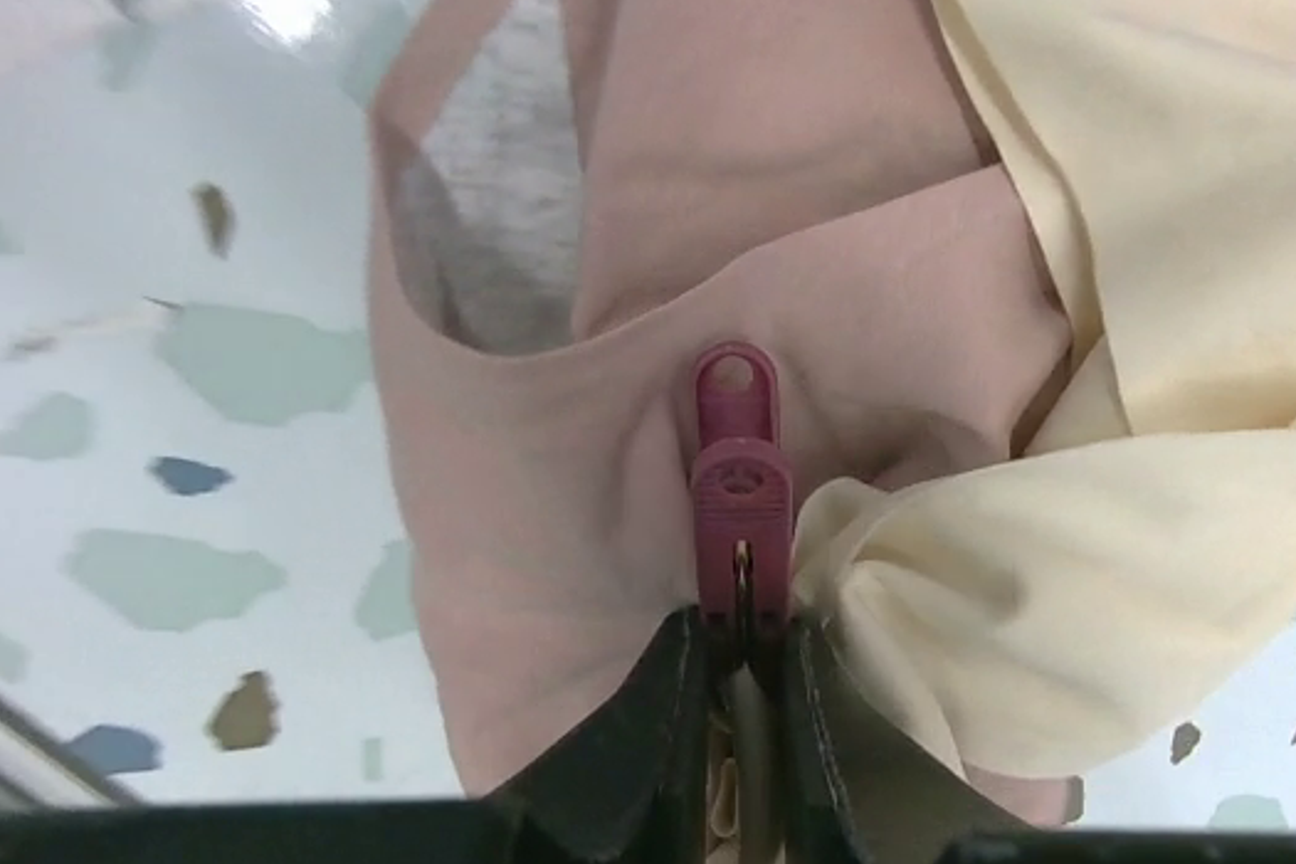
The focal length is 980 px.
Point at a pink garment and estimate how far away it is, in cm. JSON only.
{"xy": [793, 193], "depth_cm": 13.7}
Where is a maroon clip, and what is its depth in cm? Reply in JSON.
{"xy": [739, 470], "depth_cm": 13.3}
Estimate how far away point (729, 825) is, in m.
0.128
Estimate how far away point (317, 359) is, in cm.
14.9
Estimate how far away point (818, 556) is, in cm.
14.1
